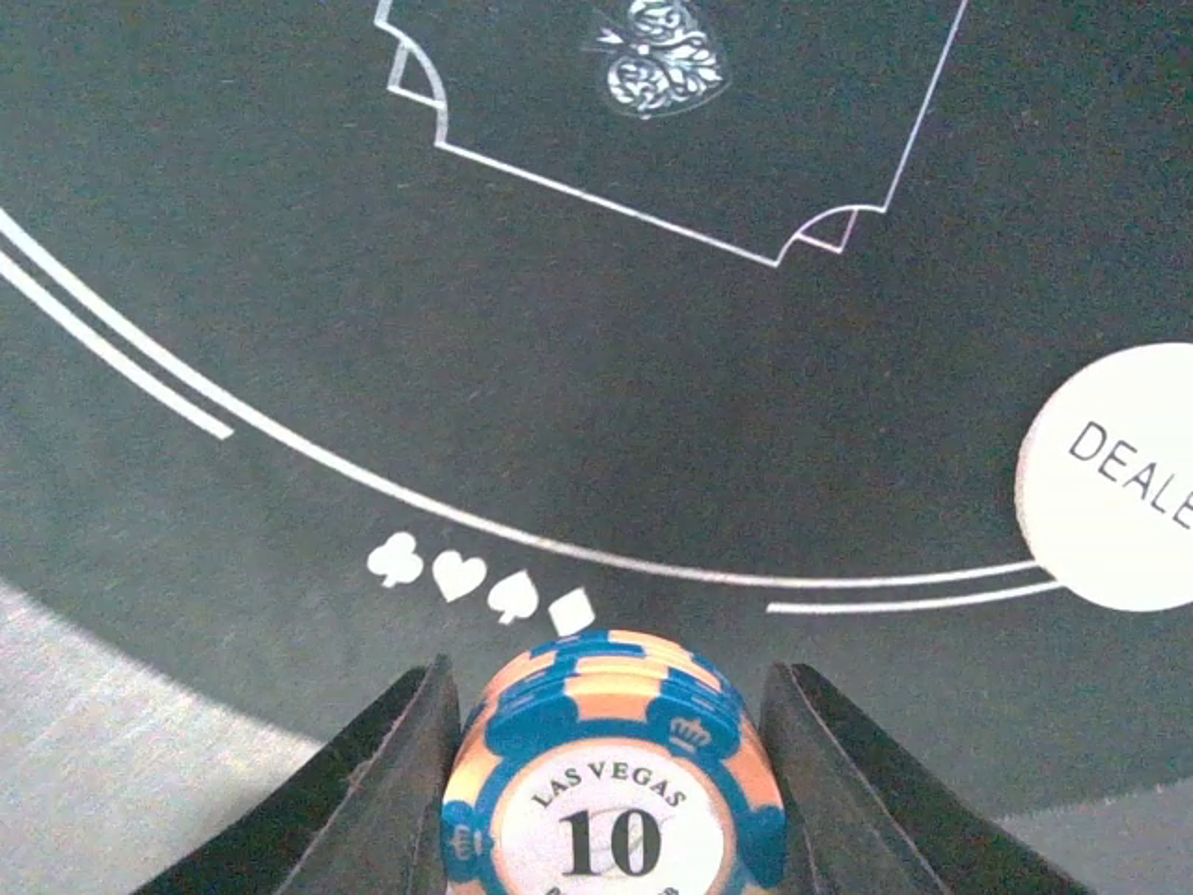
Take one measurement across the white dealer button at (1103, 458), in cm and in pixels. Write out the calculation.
Real span ≈ 4.5 cm
Edge pixels: (1103, 357), (1103, 606)
Span in pixels = 606 - 357 = 249 px
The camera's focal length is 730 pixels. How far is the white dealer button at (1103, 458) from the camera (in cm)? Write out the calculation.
Distance = focal length × real span / span in pixels = 730 × 4.5 / 249 = 13.2 cm
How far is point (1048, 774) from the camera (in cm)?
13.9
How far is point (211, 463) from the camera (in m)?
0.124
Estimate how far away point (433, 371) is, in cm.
12.3
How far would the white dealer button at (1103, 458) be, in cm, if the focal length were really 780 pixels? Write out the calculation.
Distance = focal length × real span / span in pixels = 780 × 4.5 / 249 = 14.1 cm
